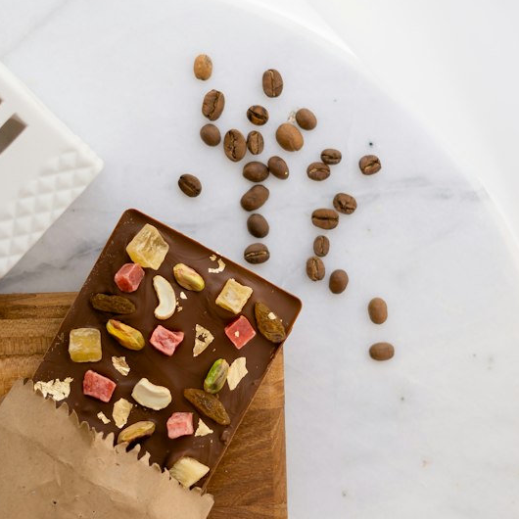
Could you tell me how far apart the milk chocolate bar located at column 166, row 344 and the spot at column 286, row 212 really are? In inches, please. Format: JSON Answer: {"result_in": 3.4}
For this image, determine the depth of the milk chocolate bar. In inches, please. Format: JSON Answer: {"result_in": 21.2}
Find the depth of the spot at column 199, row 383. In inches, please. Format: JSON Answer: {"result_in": 21.3}
